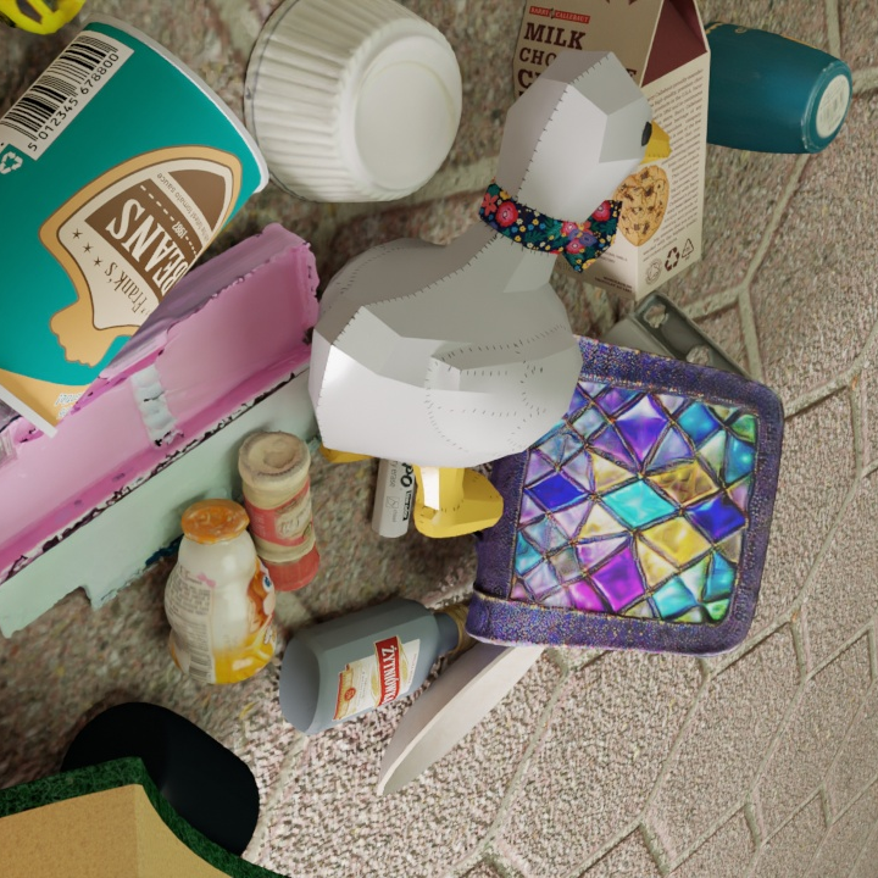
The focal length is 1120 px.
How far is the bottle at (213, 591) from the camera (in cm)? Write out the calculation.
Endpoints: (217, 498), (223, 683)
True size ≈ 10.5 cm
Size in pixels = √((223 − 217)² + (683 − 498)²) = 185 px
Depth = focal length × true size ÷ size in pixels = 1120 × 10.5 ÷ 185 = 63.6 cm
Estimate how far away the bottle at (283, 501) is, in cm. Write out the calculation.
Endpoints: (272, 431), (284, 591)
True size ≈ 9.3 cm
Size in pixels = √((284 − 272)² + (591 − 431)²) = 160 px
Depth = focal length × true size ÷ size in pixels = 1120 × 9.3 ÷ 160 = 65.1 cm
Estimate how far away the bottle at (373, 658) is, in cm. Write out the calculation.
Endpoints: (279, 694), (465, 617)
True size ≈ 14.3 cm
Size in pixels = √((465 − 279)² + (694 − 617)²) = 201 px
Depth = focal length × true size ÷ size in pixels = 1120 × 14.3 ÷ 201 = 79.7 cm
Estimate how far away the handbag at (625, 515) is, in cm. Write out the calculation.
Endpoints: (658, 356), (602, 648)
True size ≈ 20.1 cm
Size in pixels = √((658 − 602)² + (648 − 356)²) = 297 px
Depth = focal length × true size ÷ size in pixels = 1120 × 20.1 ÷ 297 = 75.8 cm
